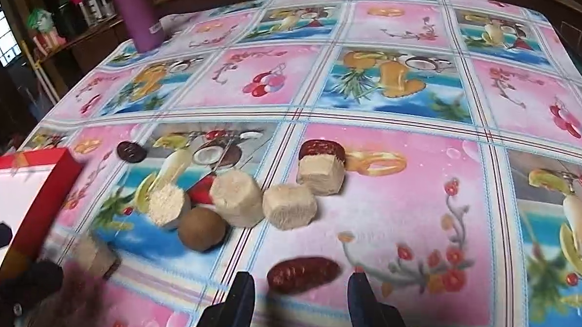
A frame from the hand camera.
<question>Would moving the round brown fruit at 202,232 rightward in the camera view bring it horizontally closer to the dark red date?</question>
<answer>Yes.</answer>
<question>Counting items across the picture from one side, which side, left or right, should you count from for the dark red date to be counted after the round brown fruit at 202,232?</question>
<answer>Left.</answer>
